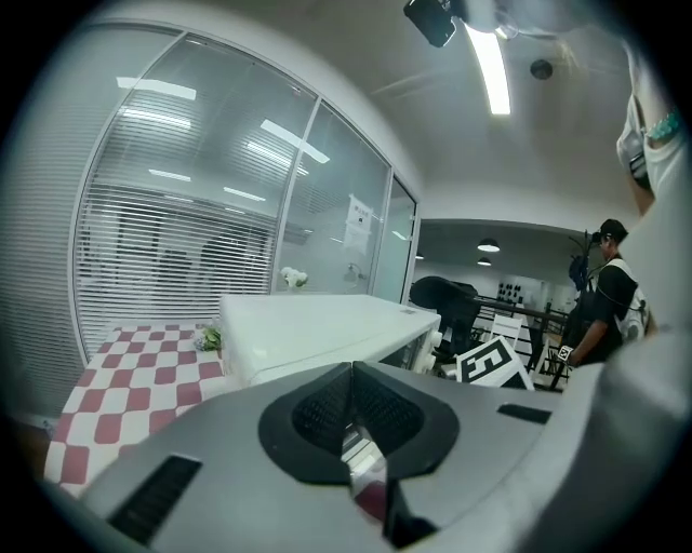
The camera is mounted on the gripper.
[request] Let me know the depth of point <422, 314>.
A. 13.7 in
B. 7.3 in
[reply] A. 13.7 in
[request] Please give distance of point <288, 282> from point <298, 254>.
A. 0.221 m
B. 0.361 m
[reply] B. 0.361 m
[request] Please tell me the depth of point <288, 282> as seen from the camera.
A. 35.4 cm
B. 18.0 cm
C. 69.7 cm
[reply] C. 69.7 cm
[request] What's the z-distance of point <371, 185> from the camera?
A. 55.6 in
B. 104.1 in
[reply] A. 55.6 in
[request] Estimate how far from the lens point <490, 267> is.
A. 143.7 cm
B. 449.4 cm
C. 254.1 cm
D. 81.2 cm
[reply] B. 449.4 cm
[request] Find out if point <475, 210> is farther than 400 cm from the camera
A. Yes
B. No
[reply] B. No
